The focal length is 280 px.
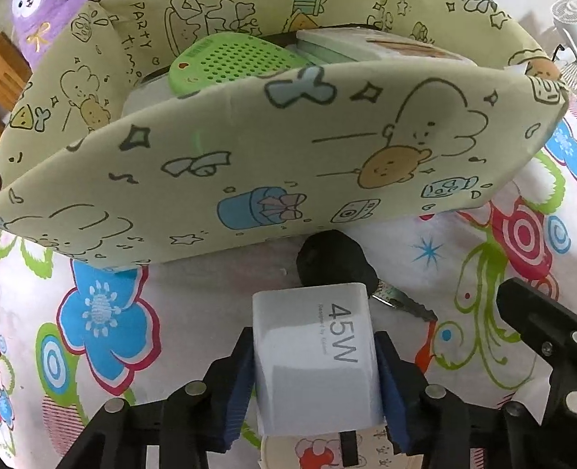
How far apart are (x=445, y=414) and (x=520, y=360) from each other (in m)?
0.108

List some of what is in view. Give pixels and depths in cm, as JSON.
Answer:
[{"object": "yellow-green cartoon-print box", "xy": [263, 156], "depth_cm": 6.2}]

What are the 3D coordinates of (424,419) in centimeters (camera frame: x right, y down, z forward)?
(3.6, 5.0, 5.8)

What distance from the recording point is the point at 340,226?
0.125 metres

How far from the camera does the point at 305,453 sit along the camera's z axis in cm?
10.0

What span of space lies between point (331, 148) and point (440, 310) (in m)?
0.106

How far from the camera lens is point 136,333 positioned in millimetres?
130

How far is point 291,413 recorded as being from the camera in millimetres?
85

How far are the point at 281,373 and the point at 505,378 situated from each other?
12.7 cm

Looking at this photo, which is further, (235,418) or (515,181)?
(515,181)

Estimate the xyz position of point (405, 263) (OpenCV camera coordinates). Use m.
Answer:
(0.058, 0.014, 0.131)

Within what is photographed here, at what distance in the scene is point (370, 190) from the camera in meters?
0.089

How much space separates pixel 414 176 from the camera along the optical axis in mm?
82

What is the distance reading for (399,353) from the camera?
11.8 centimetres

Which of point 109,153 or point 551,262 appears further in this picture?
point 551,262

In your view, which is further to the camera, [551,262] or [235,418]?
[551,262]

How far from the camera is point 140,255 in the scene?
113 millimetres

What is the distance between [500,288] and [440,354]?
0.049 m
